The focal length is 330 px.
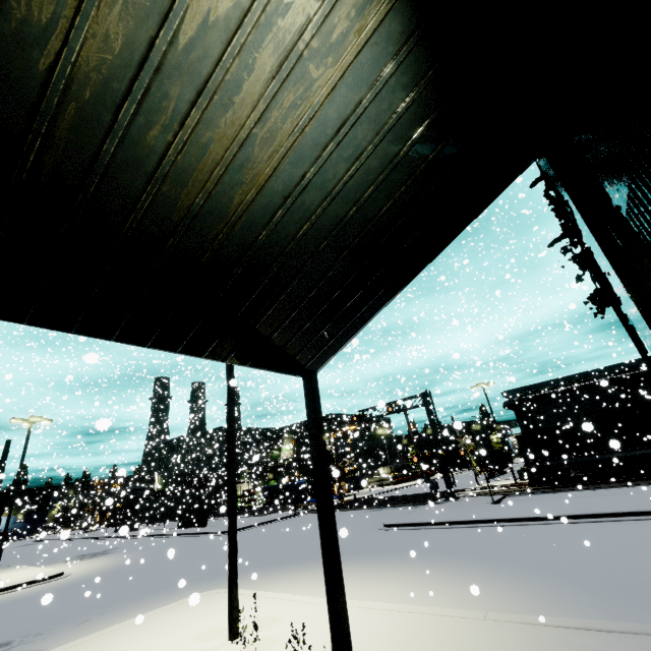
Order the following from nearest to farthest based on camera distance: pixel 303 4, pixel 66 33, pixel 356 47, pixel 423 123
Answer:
pixel 66 33
pixel 303 4
pixel 356 47
pixel 423 123

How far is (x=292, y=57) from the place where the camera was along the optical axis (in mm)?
3258

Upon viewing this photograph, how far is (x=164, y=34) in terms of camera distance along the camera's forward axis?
109 inches

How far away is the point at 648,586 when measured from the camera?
760 centimetres

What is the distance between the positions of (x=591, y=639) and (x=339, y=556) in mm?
4342

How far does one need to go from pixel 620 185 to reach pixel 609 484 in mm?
27397

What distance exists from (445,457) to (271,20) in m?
29.6

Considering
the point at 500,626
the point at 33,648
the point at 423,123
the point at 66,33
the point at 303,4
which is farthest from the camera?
the point at 33,648

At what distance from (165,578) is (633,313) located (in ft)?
67.1

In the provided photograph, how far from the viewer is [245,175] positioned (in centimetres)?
387

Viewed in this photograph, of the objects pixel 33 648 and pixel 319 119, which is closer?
pixel 319 119

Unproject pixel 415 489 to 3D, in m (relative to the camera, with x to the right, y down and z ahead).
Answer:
(12.87, 23.48, 46.53)

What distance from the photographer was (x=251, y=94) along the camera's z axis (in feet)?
10.9

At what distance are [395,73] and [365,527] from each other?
24084 mm

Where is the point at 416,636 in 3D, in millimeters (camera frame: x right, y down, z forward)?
(1781, 6079, 6367)

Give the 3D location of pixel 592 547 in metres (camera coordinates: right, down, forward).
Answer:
(8.90, 7.41, 10.85)

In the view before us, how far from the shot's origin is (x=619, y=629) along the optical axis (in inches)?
218

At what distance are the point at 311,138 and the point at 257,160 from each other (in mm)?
701

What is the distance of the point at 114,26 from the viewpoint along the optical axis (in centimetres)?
262

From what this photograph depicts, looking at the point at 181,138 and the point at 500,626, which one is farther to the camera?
the point at 500,626

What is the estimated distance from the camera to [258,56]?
10.3 feet

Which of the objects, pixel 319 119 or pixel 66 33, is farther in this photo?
pixel 319 119

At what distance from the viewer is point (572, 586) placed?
8195 mm
